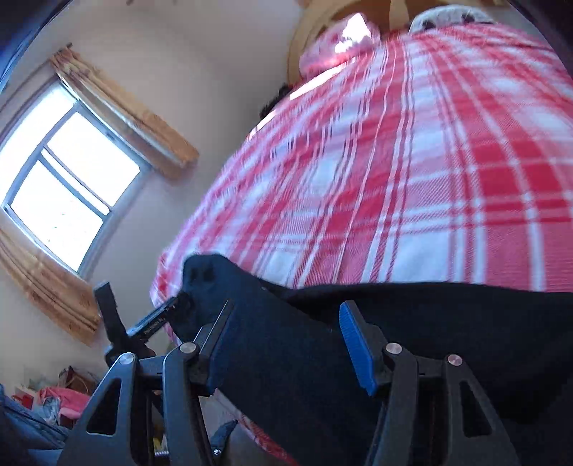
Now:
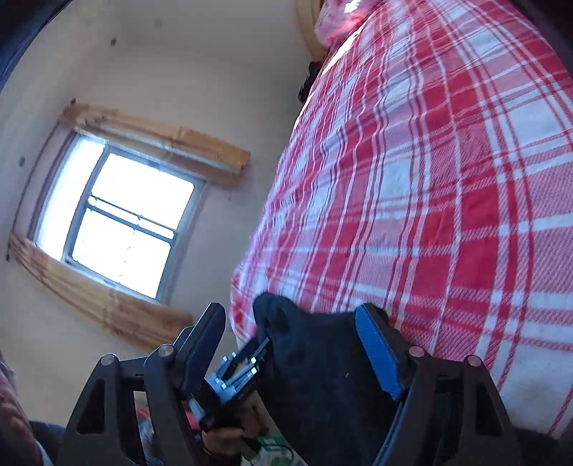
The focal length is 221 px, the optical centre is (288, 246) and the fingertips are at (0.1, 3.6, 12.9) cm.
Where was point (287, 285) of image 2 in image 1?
[219, 248]
